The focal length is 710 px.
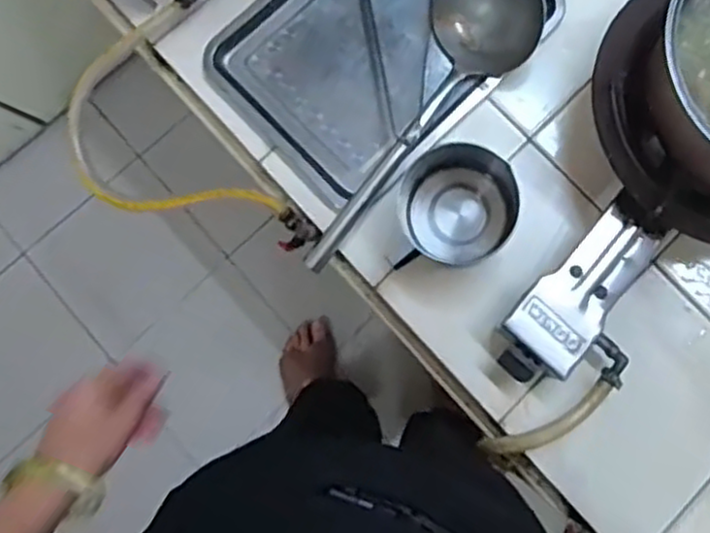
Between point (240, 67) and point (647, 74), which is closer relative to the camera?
point (647, 74)

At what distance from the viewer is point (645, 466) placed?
79.6cm

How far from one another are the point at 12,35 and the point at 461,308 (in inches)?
37.49

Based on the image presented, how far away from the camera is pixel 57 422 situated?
0.641 meters

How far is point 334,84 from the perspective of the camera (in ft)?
2.789

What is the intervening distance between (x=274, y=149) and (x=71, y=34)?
2.414ft

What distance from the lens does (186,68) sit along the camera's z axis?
91.0 centimetres

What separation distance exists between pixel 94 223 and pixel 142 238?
104 millimetres

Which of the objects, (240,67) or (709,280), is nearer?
(709,280)

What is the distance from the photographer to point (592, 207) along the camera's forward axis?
794 mm

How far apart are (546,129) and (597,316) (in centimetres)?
23.6

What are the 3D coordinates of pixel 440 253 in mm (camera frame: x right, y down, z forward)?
(101, -17, 816)

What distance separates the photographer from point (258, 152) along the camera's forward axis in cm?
87.4

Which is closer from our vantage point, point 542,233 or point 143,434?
point 143,434

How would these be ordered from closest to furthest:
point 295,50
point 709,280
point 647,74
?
1. point 647,74
2. point 709,280
3. point 295,50

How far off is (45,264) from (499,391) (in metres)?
1.130

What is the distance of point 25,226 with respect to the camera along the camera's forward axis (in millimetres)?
1614

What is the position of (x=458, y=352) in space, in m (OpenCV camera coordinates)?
(0.122, 0.093, 0.827)

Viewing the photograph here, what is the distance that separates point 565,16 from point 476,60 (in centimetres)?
14.1

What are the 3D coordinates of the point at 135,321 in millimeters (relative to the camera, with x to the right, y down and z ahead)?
(-419, 93, 1572)

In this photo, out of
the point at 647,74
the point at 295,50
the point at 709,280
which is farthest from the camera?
the point at 295,50

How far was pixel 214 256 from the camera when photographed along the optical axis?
154.9cm

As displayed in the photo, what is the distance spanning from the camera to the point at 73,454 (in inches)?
24.84
